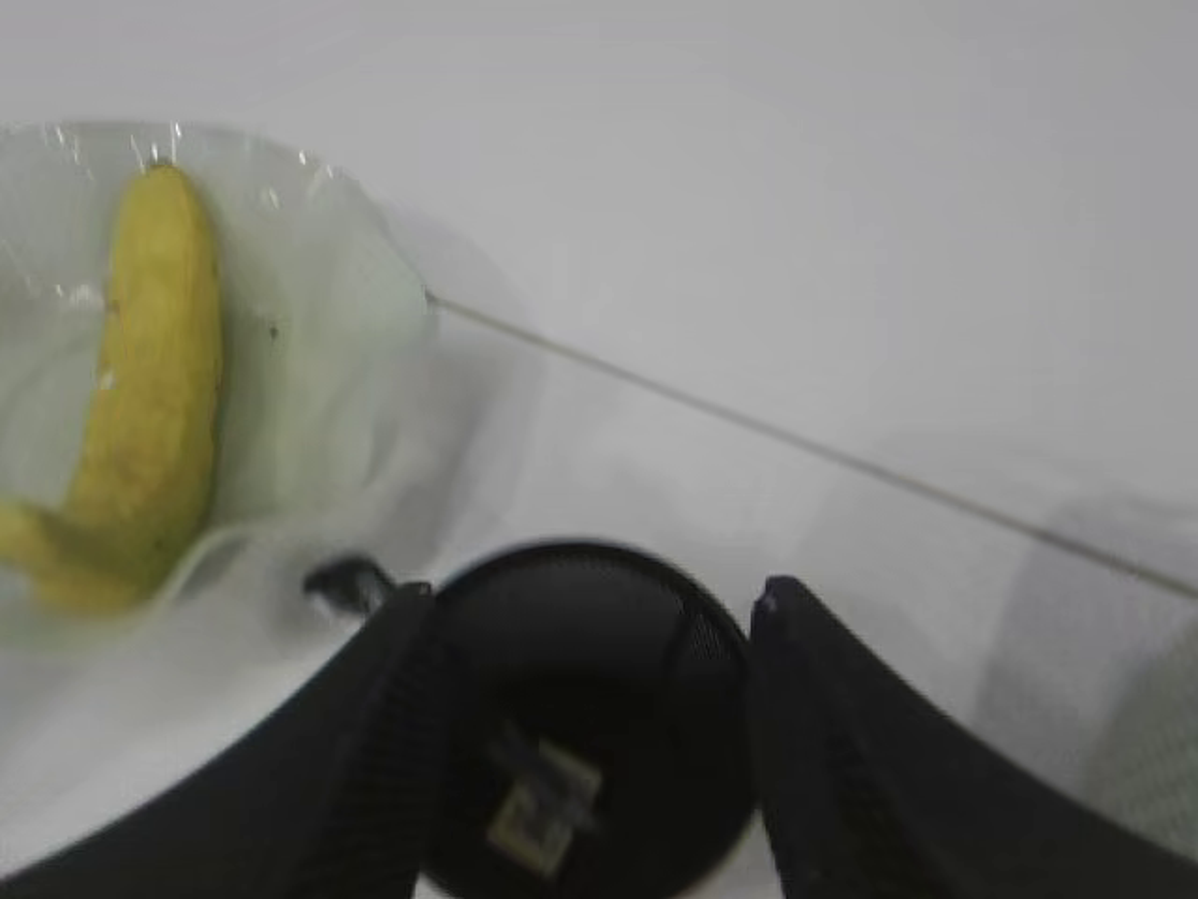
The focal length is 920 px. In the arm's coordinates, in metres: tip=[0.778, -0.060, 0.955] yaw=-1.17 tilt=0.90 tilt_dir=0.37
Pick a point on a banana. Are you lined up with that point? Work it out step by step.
Banana: pixel (98, 553)
Where the gripper would land if it went straight down: (568, 720)
Gap right in the image ≈ -0.121 m
Gap up in the image ≈ 0.047 m
Image right, in the arm's axes = (cos(yaw), sin(yaw)) = (cos(-1.17), sin(-1.17)) = (0.390, -0.921)
Image up, in the arm's axes = (-sin(yaw), cos(yaw)) = (0.921, 0.390)
Move = gap right × image right + gap up × image up = -0.121 × (0.390, -0.921) + 0.047 × (0.921, 0.390) = (-0.004, 0.130) m
New position = tip + move = (0.778, -0.060) + (-0.004, 0.130) = (0.774, 0.070) m
Length of the move = √((-0.004)² + 0.130²) = 0.130 m
Lined up (within 0.02 m)? 0.130 ≥ 0.02, so no
